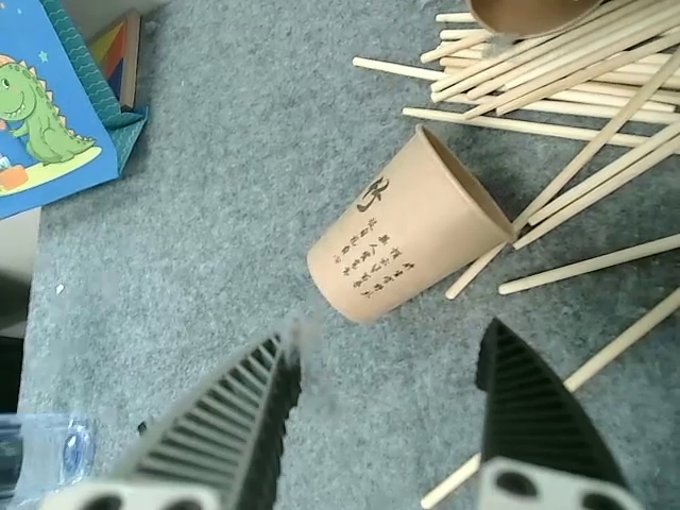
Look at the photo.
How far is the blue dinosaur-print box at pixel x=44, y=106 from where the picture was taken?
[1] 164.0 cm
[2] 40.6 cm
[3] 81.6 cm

2

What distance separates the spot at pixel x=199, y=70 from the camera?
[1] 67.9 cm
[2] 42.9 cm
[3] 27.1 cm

2

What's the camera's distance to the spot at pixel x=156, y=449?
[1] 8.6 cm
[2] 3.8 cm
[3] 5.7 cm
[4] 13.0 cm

1

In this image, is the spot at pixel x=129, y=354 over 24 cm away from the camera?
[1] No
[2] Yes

2

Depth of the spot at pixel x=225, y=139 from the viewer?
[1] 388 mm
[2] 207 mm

1

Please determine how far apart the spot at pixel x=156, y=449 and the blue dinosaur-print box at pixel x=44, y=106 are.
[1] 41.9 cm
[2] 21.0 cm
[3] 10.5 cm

1

